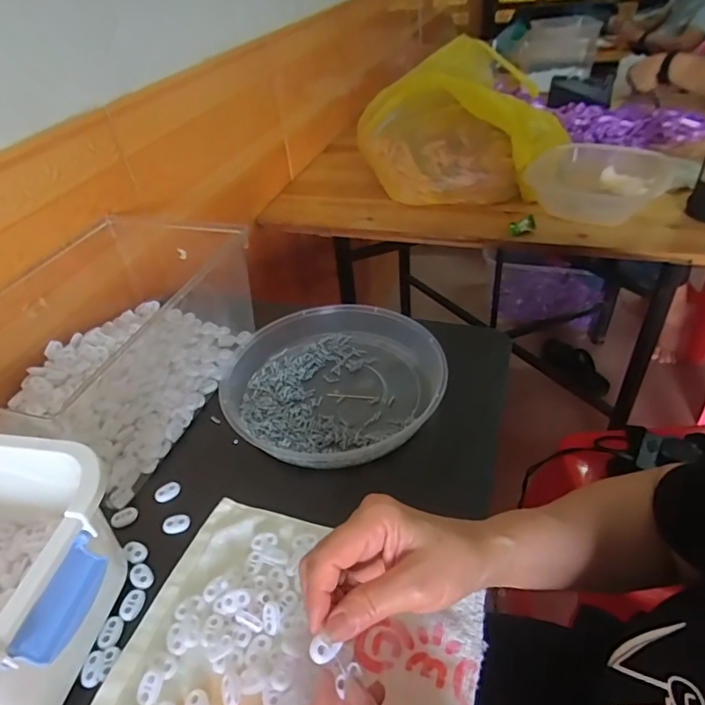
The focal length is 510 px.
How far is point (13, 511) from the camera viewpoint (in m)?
0.449

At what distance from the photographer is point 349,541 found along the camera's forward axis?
0.303 metres

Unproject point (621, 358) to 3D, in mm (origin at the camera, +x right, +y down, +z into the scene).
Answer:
(878, 19, 1659)

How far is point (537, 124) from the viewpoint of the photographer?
2.995 feet

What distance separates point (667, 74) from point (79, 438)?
156.4 cm

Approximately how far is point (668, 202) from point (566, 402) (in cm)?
78.6

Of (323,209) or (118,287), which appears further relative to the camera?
(323,209)

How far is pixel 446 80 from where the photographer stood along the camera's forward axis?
90.5 cm

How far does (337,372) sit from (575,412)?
47.77 inches

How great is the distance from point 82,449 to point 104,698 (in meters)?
0.169

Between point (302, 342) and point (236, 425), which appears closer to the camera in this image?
point (236, 425)

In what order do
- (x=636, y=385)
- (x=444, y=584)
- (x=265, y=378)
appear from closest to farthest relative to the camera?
(x=444, y=584) < (x=265, y=378) < (x=636, y=385)

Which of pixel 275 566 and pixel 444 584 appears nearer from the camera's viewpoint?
pixel 444 584

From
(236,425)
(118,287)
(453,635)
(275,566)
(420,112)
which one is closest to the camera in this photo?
(453,635)

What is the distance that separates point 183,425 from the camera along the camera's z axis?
20.97 inches

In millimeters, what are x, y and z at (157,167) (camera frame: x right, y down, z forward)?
(-276, -262, 720)

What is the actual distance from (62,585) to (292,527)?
17.4 cm

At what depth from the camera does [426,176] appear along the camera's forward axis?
0.923 meters

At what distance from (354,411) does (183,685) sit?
0.277 metres

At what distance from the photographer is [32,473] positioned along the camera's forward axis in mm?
390

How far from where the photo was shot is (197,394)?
0.566m

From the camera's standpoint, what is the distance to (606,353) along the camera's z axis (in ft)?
5.570

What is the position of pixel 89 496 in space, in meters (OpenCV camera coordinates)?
(-0.182, 0.099, 0.350)
